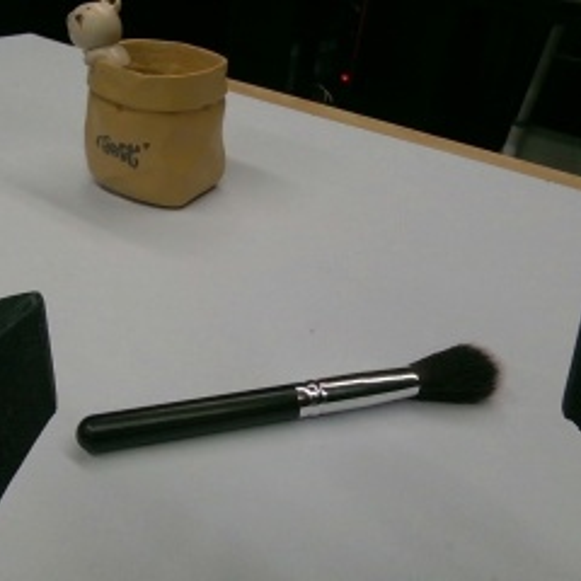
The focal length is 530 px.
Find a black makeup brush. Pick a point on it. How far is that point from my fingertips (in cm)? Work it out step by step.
Where the fingertips would meet: at (301, 320), depth ≈ 11.2 cm
Black makeup brush: at (286, 398), depth ≈ 18.2 cm
Ahead = object depth − fingertip depth = 18.2 − 11.2 = 7.0 cm
Right of the fingertips ≈ 0.0 cm
Down from the fingertips ≈ 3.1 cm
Straight-line distance = √(ahead² + right² + down²) = √(7.0² + 0.0² + 3.1²) = 7.7 cm
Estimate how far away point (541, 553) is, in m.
0.16
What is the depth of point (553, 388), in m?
0.21
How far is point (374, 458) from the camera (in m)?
0.18
